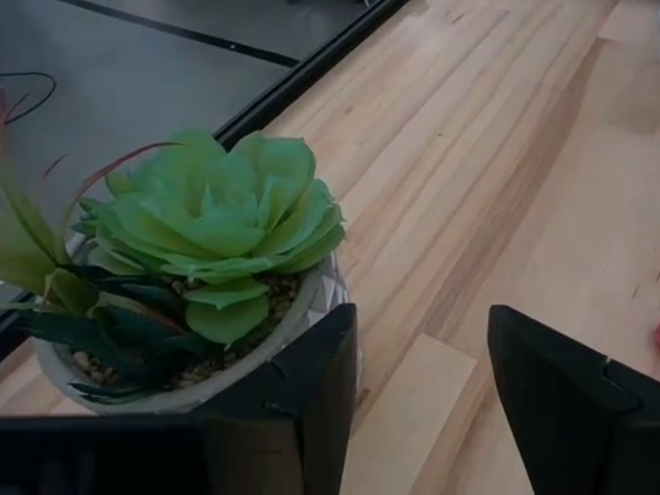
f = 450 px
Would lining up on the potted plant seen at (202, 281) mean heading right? No
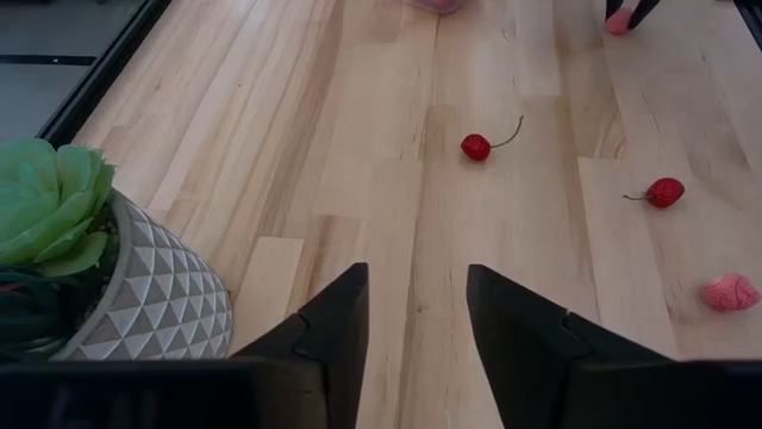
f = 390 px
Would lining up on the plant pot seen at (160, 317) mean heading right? No
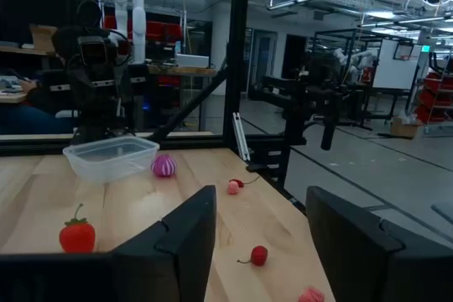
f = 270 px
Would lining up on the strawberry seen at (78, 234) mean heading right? No
